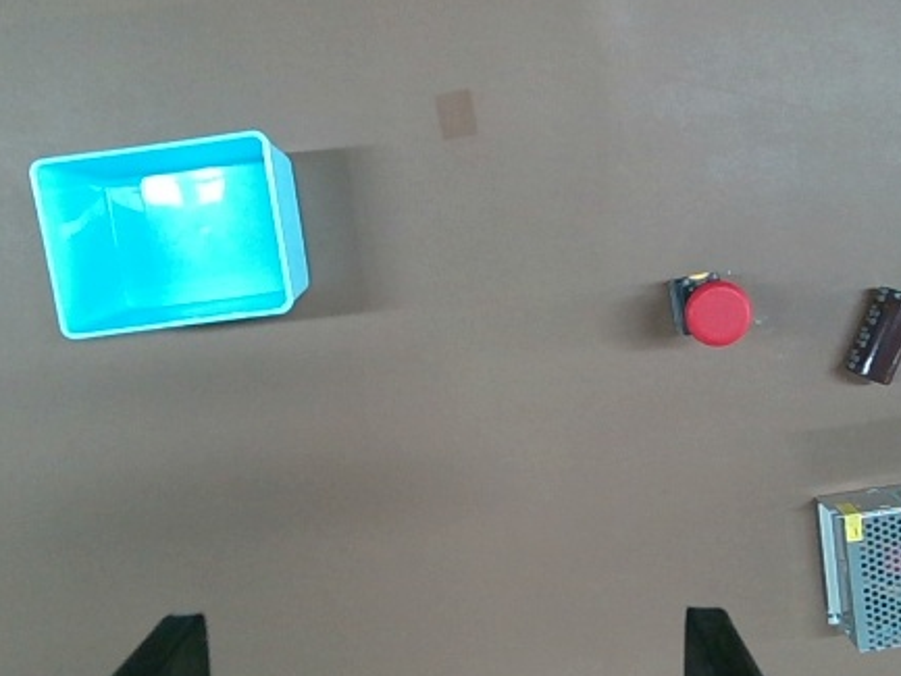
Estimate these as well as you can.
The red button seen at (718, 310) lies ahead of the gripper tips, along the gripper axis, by 31 centimeters.
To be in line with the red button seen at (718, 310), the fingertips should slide 14 centimeters right.
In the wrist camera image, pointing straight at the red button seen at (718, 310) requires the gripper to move up.
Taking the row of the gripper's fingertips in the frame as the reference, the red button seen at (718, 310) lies above it.
